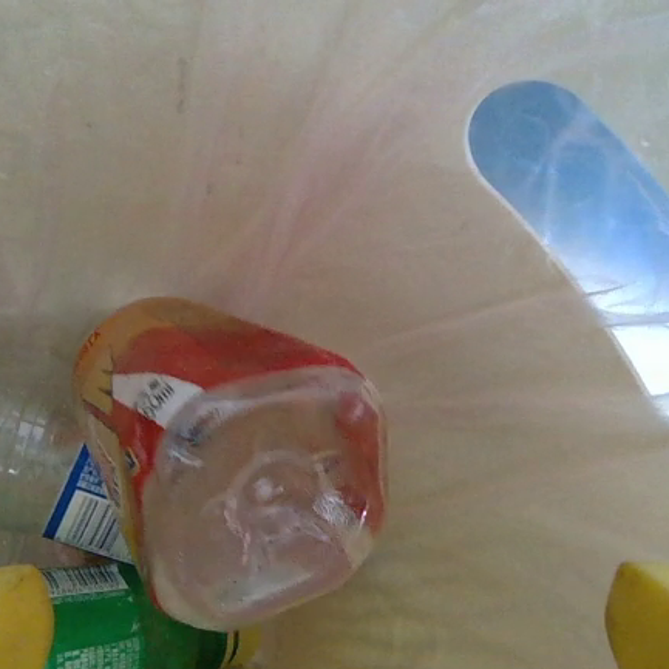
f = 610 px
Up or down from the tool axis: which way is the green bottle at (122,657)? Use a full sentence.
In the gripper's frame, the vertical direction toward the green bottle at (122,657) is down.
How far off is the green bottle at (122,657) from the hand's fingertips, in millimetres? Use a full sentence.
Distance from the claw tips to the green bottle at (122,657) is estimated at 130 millimetres.
